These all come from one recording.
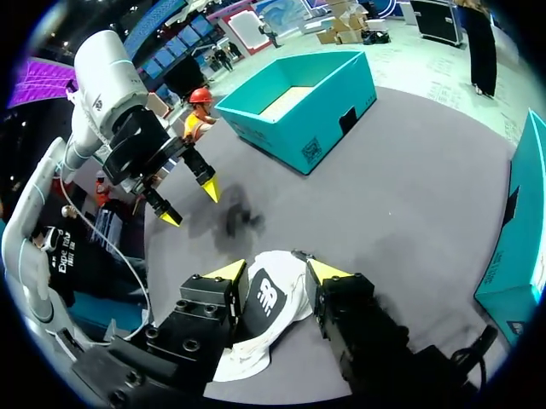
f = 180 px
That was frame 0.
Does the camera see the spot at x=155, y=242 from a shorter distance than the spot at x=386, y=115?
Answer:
No.
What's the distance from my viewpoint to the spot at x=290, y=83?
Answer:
Its depth is about 59.9 centimeters.
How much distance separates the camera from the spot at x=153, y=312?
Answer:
Its depth is about 38.5 centimeters.
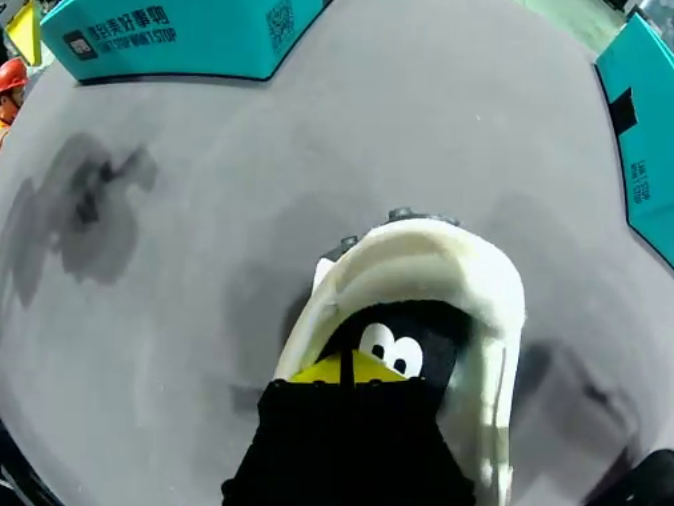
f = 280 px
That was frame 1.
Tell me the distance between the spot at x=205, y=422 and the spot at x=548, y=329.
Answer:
approx 25.4 centimeters
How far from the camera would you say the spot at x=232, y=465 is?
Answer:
It's roughly 14.7 centimeters from the lens.
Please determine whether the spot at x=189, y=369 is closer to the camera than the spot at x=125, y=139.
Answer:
Yes.
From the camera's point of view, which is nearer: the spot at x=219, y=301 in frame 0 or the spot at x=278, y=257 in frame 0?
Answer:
Closer: the spot at x=219, y=301 in frame 0
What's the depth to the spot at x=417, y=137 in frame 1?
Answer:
Maybe 19.0 centimeters.
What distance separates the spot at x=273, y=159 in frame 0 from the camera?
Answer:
44.4 centimeters from the camera.
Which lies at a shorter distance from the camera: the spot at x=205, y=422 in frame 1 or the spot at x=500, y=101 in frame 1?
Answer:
The spot at x=205, y=422 in frame 1 is nearer.
